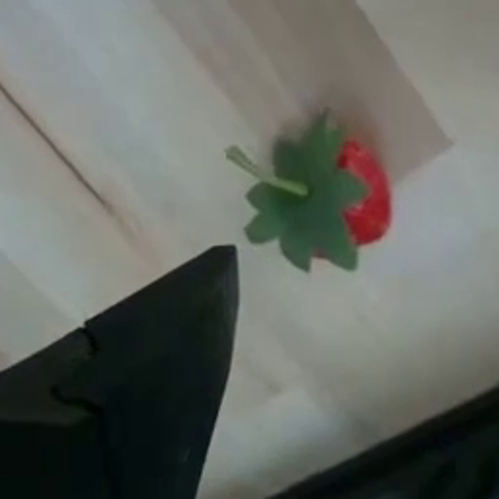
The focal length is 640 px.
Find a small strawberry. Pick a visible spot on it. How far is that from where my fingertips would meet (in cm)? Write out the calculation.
Where the fingertips would meet: at (407, 278), depth ≈ 10.9 cm
Small strawberry: at (318, 201), depth ≈ 18.2 cm
Forward = object depth - fingertip depth = 18.2 - 10.9 = 7.3 cm
Right of the fingertips ≈ -1.8 cm
Down from the fingertips ≈ -1.0 cm
Total distance = sqrt(forward^2 + right^2 + down^2) = sqrt(7.3^2 + (-1.8)^2 + (-1.0)^2) = 7.6 cm
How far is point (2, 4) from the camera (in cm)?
17.1
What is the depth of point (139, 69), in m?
0.176
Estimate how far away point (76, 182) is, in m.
0.192
